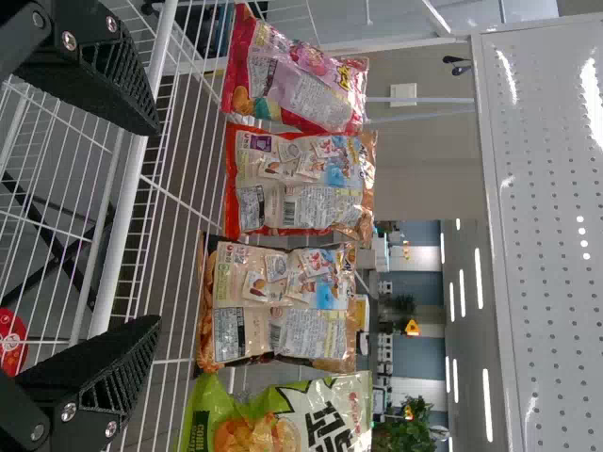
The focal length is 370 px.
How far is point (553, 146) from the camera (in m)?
0.50
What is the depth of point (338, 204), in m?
0.49
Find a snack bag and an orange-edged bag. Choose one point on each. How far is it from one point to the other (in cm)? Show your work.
Snack bag: pixel (281, 80), depth: about 51.5 cm
Orange-edged bag: pixel (294, 183), depth: about 48.7 cm
Offset across the image: about 14.8 cm
Depth offset = 51.5 - 48.7 = 2.8 cm
Straight-line distance = sqrt(offset across the image^2 + depth offset^2) = sqrt(14.8^2 + 2.8^2) = 15.1 cm
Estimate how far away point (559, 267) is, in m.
0.45
